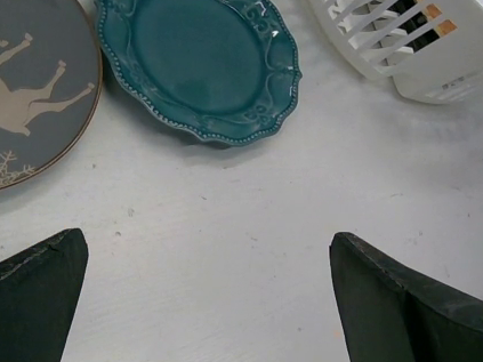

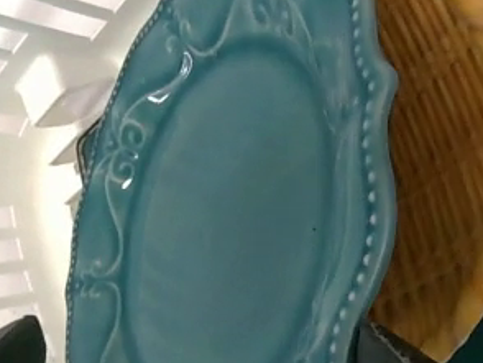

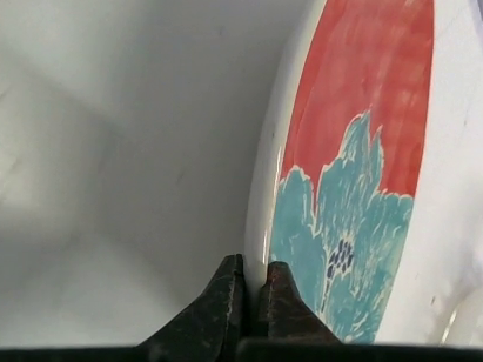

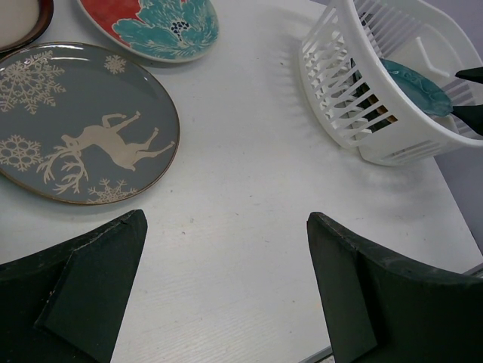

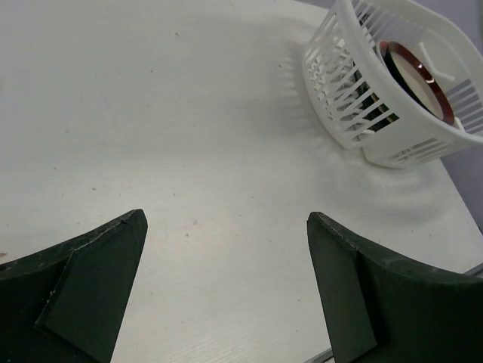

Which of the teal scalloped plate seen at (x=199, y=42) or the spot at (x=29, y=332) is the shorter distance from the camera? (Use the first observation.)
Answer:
the spot at (x=29, y=332)
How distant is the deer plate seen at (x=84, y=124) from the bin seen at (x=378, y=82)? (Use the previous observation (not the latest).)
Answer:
about 15.7 inches
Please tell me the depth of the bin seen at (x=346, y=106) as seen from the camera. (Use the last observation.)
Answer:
about 20.8 inches
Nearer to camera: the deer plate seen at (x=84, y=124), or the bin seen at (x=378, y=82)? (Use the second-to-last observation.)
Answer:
the deer plate
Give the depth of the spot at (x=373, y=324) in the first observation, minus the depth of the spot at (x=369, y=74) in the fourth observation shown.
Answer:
-12.7 inches
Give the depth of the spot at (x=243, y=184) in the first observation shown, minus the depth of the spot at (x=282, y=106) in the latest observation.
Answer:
-5.3 inches
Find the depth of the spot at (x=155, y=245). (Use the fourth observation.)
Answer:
about 13.5 inches
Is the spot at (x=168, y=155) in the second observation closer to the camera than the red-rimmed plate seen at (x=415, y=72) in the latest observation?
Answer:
yes
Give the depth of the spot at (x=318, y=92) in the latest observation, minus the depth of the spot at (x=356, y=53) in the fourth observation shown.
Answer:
4.1 inches
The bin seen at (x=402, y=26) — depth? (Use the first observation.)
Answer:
about 18.8 inches
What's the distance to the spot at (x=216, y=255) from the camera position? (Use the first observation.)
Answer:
about 14.5 inches
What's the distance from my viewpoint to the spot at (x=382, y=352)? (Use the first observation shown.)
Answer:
about 3.9 inches
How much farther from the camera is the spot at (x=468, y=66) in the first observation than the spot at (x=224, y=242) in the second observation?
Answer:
10.4 inches
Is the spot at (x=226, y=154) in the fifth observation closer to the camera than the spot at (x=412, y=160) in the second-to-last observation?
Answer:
yes
